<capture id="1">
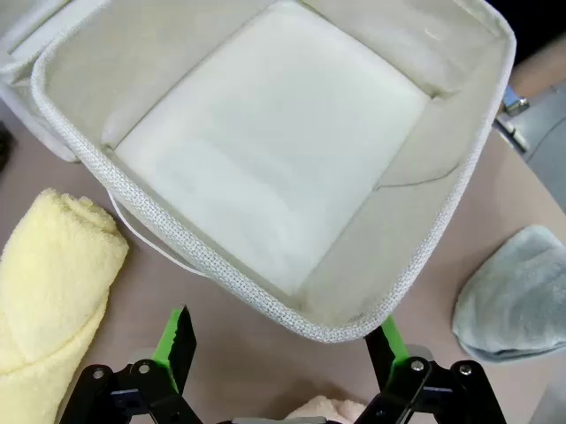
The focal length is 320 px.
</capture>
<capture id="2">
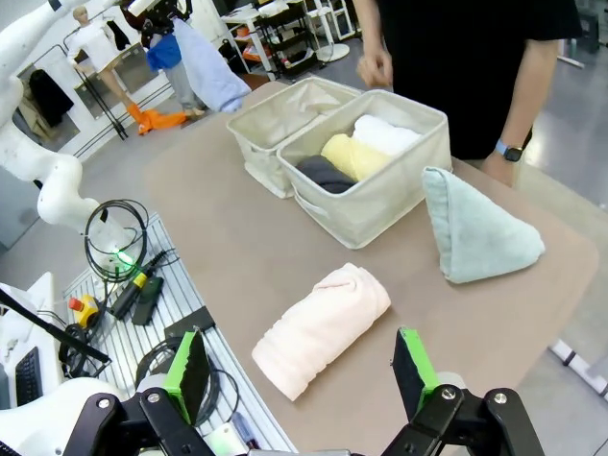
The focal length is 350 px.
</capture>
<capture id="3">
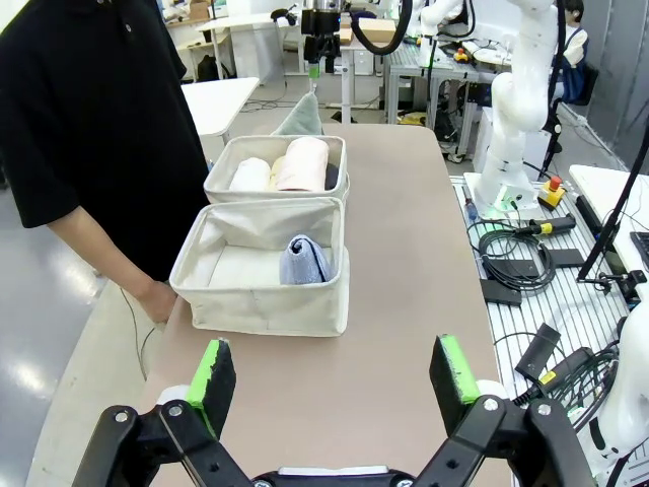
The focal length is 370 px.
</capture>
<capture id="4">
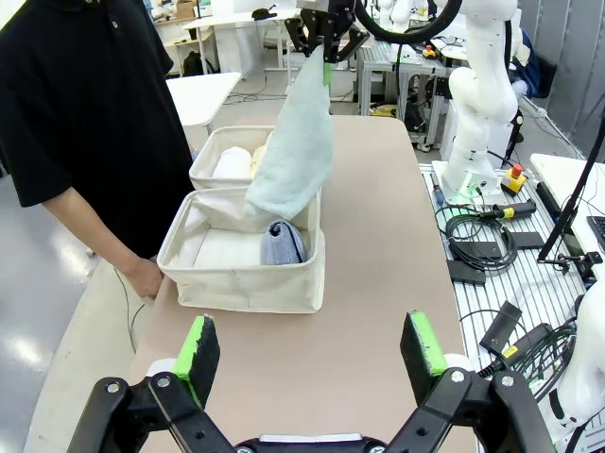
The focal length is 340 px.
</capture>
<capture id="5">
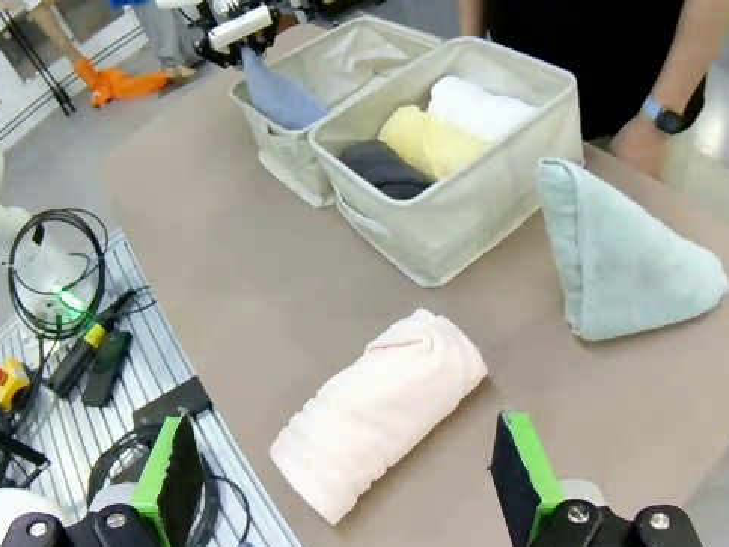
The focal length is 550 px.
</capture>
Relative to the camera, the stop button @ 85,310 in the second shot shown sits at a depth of 883 mm.
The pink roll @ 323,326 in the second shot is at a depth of 470 mm.
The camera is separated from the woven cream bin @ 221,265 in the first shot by 118 mm.
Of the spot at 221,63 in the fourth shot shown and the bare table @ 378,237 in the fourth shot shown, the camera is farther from the spot at 221,63 in the fourth shot shown.
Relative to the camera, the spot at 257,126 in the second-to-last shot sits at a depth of 841 mm.
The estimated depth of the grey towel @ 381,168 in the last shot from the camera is 663 mm.
